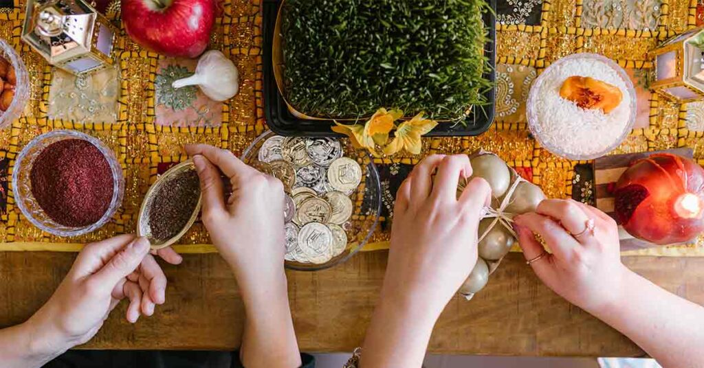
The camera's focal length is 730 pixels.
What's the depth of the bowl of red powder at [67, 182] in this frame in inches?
around 27.2 inches
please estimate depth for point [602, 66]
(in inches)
around 28.0 inches
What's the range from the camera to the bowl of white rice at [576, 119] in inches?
around 27.4 inches
